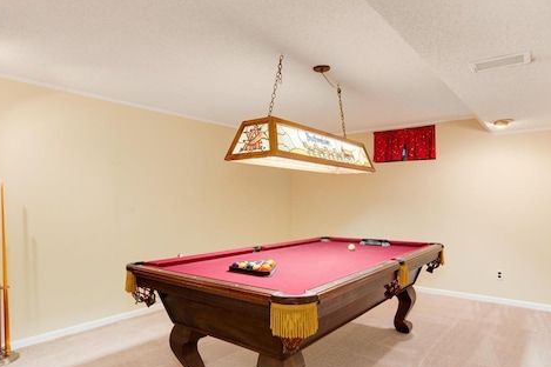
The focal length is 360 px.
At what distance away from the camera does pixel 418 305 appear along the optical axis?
4.42 metres

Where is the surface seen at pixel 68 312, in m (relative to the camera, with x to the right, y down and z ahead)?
(-2.01, 1.25, 3.46)

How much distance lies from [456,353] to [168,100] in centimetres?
368

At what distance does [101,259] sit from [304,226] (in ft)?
11.3

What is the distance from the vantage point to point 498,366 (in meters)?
2.75

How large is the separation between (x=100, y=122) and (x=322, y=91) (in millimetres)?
2316

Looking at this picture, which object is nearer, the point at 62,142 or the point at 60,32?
the point at 60,32

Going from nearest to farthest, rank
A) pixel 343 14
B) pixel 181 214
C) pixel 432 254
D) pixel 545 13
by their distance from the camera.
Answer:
pixel 545 13, pixel 343 14, pixel 432 254, pixel 181 214

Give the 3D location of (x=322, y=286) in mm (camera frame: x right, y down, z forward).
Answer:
(243, 537, 1876)

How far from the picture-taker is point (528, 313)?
4.10 m

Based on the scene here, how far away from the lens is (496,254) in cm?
456

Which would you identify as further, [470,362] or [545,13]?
[470,362]

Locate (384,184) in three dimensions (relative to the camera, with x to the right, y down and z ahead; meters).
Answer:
(1.63, 0.02, 5.49)

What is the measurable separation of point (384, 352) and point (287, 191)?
3.70 meters

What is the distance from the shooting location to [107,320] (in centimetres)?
374

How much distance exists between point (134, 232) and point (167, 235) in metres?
0.43

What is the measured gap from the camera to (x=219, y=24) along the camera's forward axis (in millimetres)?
2300

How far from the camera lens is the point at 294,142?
261 cm

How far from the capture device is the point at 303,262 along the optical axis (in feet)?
9.11

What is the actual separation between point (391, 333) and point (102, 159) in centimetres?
340

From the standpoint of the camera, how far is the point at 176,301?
7.61 ft

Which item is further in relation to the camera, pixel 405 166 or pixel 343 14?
pixel 405 166

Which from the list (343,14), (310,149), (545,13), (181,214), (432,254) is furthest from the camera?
(181,214)
